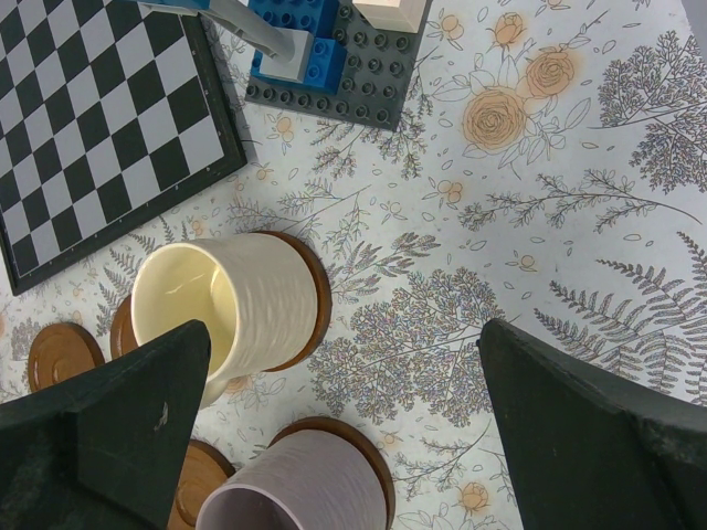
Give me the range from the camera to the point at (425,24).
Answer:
Around 32.1 centimetres.
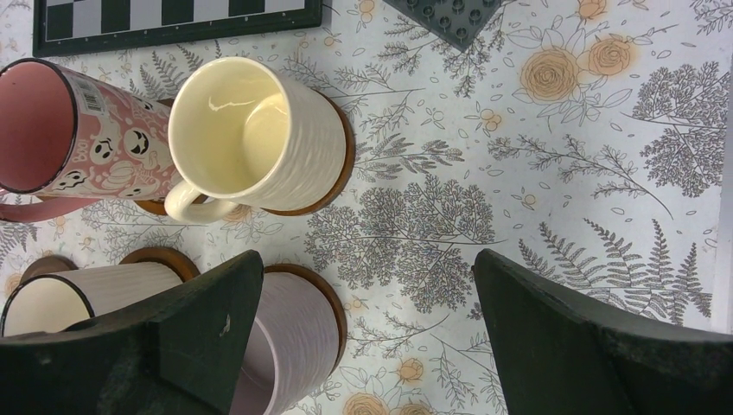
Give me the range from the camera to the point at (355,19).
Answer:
Around 31.3 centimetres.
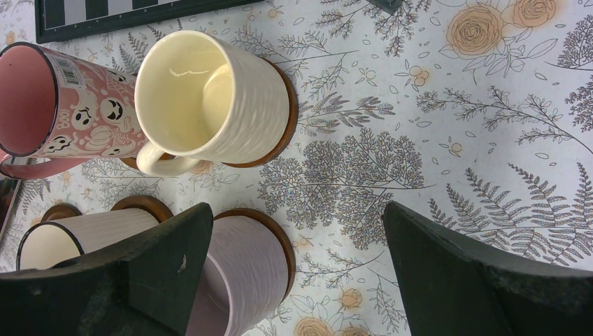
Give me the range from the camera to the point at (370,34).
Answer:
Around 26.4 centimetres.
